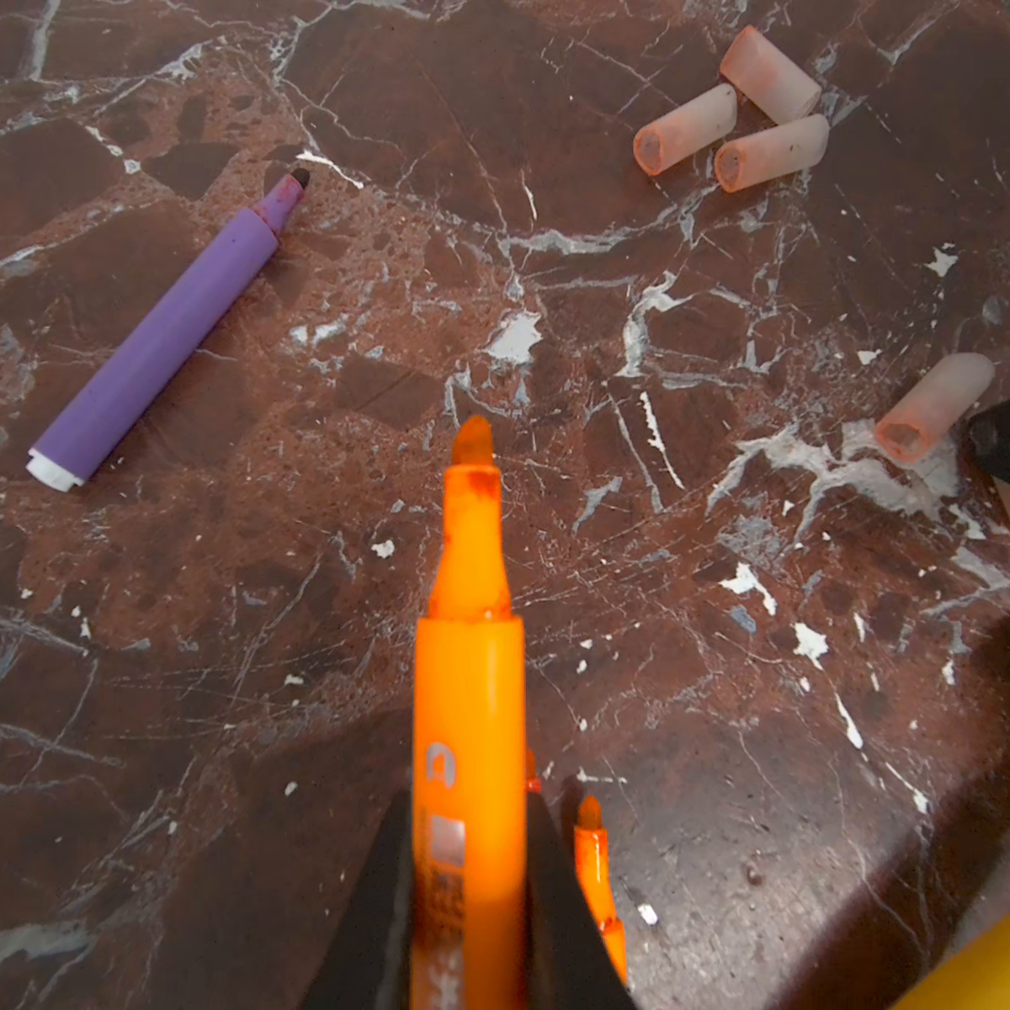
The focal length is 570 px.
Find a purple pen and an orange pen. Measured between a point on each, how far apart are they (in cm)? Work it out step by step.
Purple pen: pixel (112, 401), depth ≈ 16.5 cm
Orange pen: pixel (454, 822), depth ≈ 6.7 cm
Offset in the image plane ≈ 12.0 cm
Depth offset = 16.5 - 6.7 = 9.8 cm
Total distance = √(offset in the image plane² + depth offset²) = √(12.0² + 9.8²) = 15.5 cm
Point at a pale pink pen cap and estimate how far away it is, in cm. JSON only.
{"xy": [931, 408], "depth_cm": 17.1}
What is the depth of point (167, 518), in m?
0.17
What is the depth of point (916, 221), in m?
0.21
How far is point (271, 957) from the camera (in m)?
0.14
